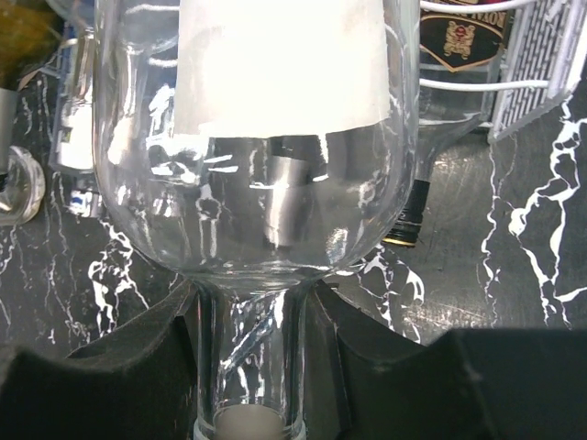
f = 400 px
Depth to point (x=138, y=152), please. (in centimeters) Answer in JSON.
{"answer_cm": 10.1}
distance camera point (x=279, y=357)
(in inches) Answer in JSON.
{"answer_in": 4.7}
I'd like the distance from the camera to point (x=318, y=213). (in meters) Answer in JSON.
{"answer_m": 0.106}
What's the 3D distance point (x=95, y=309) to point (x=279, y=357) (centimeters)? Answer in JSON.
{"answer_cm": 35.3}
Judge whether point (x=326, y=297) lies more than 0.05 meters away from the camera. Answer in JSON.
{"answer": true}
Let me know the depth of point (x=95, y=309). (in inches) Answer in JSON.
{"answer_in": 15.8}
